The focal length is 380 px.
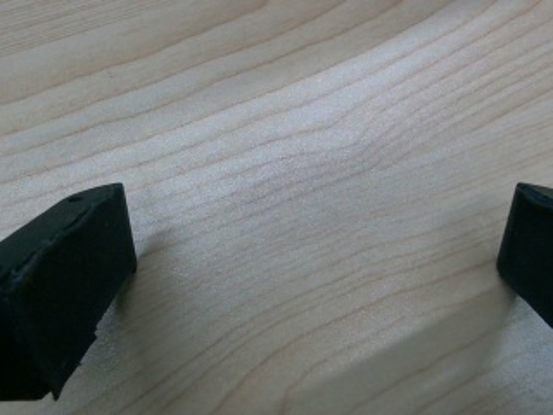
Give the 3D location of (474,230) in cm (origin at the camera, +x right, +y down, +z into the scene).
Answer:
(5.3, 0.6, 9.8)

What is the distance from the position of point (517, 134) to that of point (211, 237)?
0.094m

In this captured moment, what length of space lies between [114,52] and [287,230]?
8.1cm

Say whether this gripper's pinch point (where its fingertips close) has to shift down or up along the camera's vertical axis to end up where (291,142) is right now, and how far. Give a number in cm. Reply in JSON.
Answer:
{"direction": "up", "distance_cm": 2.1}

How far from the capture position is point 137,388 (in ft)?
0.277

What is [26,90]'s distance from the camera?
0.117m

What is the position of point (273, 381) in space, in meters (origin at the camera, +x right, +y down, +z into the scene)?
(-0.001, 0.039, 0.085)

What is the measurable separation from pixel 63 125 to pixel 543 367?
142 millimetres

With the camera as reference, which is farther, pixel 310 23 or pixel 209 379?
pixel 310 23

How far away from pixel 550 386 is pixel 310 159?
3.14 inches

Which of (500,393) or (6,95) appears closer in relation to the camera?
(500,393)

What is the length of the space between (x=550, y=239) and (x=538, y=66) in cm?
7.9

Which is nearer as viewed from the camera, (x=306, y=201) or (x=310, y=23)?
(x=306, y=201)

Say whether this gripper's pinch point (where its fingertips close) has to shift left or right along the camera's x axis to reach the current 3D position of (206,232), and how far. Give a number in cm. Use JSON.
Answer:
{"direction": "left", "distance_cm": 3.2}

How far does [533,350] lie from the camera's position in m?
0.086

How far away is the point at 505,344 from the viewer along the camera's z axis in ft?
0.284

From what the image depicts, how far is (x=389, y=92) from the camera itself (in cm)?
11.5

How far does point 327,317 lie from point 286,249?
0.064 feet

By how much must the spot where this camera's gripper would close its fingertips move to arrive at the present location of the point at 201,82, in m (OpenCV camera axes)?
(-0.037, -0.041, 0.006)

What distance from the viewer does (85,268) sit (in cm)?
6.8

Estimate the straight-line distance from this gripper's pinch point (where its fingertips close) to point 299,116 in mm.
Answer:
30

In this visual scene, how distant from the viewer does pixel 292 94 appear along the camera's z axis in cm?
11.5

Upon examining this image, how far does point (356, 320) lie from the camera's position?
0.293 feet

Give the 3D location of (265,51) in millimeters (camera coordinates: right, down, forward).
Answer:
(-3, -50, 121)

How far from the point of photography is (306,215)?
10.0 centimetres
